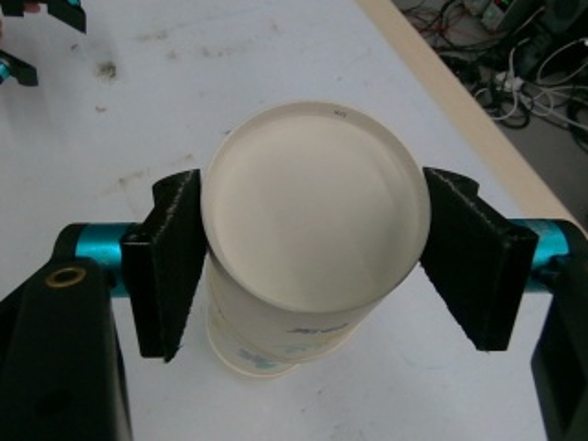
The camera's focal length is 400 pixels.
| the top cup located at <313, 210> depth from viewpoint | 10 cm |
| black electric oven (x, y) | black electric oven not found |
